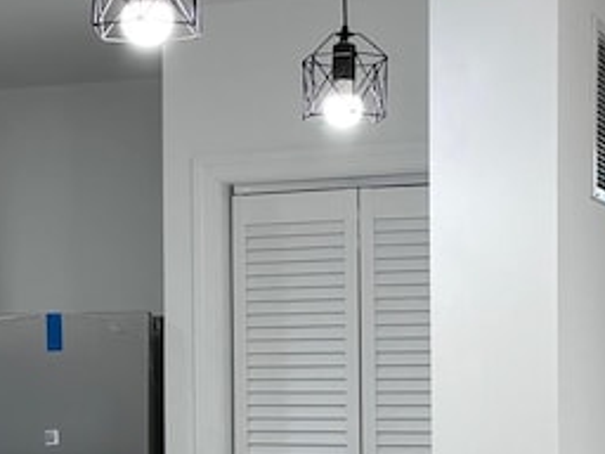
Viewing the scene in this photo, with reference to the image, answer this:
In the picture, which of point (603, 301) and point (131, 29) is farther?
point (603, 301)

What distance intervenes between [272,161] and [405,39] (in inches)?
16.1

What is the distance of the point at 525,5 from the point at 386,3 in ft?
2.43

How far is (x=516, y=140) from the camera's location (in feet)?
9.34

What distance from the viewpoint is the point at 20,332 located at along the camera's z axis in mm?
3707

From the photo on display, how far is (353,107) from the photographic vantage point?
265 centimetres

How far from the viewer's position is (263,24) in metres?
3.67

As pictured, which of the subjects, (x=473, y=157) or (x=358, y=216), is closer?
(x=473, y=157)

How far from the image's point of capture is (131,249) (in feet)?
15.1

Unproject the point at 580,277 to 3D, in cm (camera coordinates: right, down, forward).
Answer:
(52, 10, 298)

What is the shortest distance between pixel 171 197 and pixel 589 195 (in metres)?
1.10

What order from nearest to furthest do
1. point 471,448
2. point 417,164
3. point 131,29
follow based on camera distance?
point 131,29 → point 471,448 → point 417,164

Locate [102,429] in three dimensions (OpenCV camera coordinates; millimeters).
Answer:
(-468, 473, 3649)

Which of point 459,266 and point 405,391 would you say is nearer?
point 459,266

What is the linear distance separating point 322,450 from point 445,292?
2.89 ft

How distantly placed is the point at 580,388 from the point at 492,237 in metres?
0.35

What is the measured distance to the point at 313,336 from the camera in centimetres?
365

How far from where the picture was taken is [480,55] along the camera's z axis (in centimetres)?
289

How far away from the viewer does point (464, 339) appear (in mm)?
2847

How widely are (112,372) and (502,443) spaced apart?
3.85ft

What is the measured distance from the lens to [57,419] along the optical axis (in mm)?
3667

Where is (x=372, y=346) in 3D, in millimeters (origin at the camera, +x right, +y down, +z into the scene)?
(160, 274, 3606)

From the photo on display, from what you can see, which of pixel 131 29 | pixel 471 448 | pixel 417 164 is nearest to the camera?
pixel 131 29
